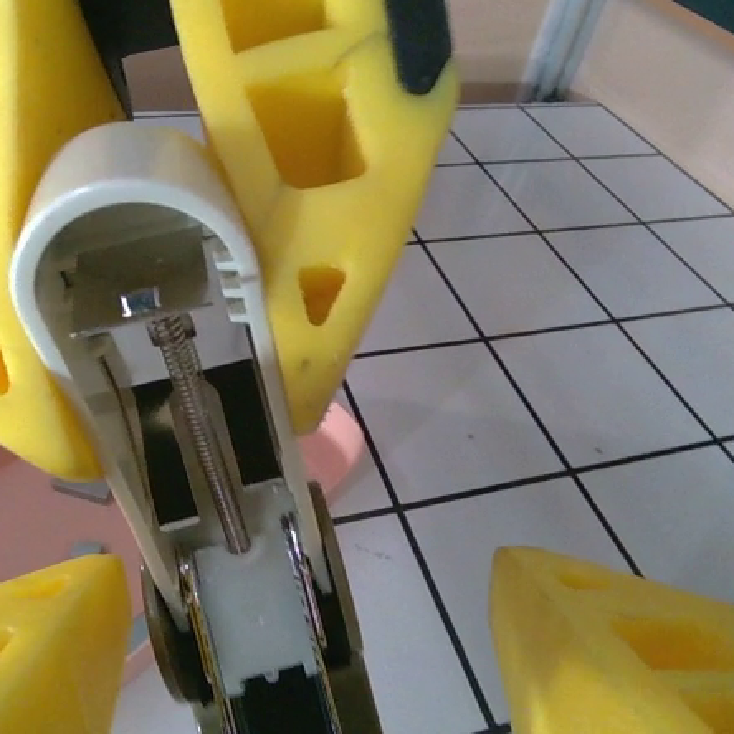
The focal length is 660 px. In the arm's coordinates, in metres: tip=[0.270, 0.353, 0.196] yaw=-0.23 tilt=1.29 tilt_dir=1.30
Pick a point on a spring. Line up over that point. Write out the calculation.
Spring: pixel (202, 437)
Spot straight below the gripper: (306, 585)
Offset right in the picture: about -0.016 m
Offset up in the picture: about -0.003 m
Picture right, in the arm's axes = (cos(yaw), sin(yaw)) = (cos(-0.23), sin(-0.23)) = (0.974, -0.228)
Picture up, in the arm's axes = (-sin(yaw), cos(yaw)) = (0.228, 0.974)
Move = offset right * picture right + offset up * picture up = -0.016 * (0.974, -0.228) + (-0.003) * (0.228, 0.974) = (-0.016, 0.001) m
Goal = tip + move = (0.270, 0.353) + (-0.016, 0.001) = (0.254, 0.354) m
Length of the move = sqrt((-0.016)^2 + 0.001^2) = 0.016 m
Lined up before the move (within 0.02 m)? 0.016 < 0.02, so yes
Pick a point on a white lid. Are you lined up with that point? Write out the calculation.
White lid: pixel (136, 189)
Spot straight below the gripper: (306, 585)
Offset right in the picture: about -0.023 m
Offset up in the picture: about 0.003 m
Picture right, in the arm's axes = (cos(yaw), sin(yaw)) = (cos(-0.23), sin(-0.23)) = (0.974, -0.228)
Picture up, in the arm's axes = (-sin(yaw), cos(yaw)) = (0.228, 0.974)
Move = offset right * picture right + offset up * picture up = -0.023 * (0.974, -0.228) + 0.003 * (0.228, 0.974) = (-0.022, 0.008) m
Goal = tip + move = (0.270, 0.353) + (-0.022, 0.008) = (0.248, 0.361) m
Length of the move = sqrt((-0.022)^2 + 0.008^2) = 0.023 m
Lined up (within 0.02 m)? 0.023 >= 0.02, so no
